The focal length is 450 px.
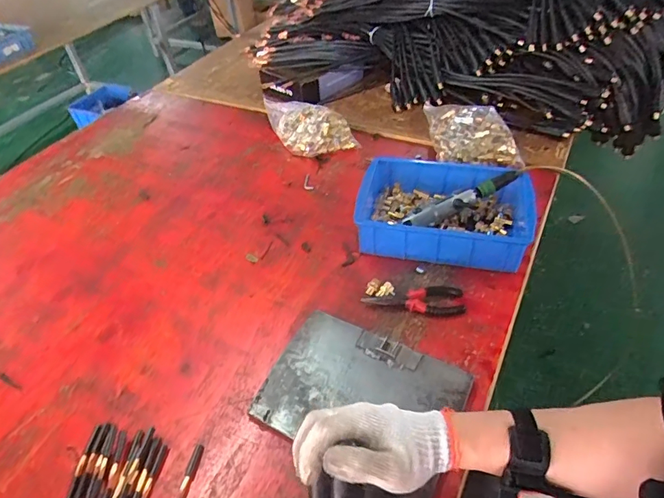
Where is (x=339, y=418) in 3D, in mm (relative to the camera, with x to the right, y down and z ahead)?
(7, 159, 420)

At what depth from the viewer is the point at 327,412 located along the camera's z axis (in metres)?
0.45

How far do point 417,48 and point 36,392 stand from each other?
1.17 metres

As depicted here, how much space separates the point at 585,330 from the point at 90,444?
158.3 cm

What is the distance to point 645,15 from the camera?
1.05 meters

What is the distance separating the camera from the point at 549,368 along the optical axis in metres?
1.51

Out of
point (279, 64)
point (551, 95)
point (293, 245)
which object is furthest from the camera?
point (279, 64)

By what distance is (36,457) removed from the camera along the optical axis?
1.958 ft

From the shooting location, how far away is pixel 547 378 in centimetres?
148.6

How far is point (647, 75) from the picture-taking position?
1.14 metres

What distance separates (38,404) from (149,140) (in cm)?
72.1

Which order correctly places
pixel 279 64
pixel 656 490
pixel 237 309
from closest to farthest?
pixel 656 490 < pixel 237 309 < pixel 279 64

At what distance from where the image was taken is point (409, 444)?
41.7 cm

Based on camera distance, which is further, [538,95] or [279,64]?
[279,64]

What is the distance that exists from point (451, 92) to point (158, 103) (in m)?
0.87

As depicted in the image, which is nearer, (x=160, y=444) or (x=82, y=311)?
(x=160, y=444)

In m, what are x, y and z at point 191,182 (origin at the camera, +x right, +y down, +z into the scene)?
(-0.340, -0.161, 1.075)

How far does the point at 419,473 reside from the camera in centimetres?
41.5

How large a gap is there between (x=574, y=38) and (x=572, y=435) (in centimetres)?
96.7

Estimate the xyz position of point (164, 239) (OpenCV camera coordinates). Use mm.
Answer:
(-339, -20, 903)

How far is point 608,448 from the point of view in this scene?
41.3cm

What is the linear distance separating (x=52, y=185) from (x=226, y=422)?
2.595 feet

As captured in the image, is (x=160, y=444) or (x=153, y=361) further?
(x=153, y=361)
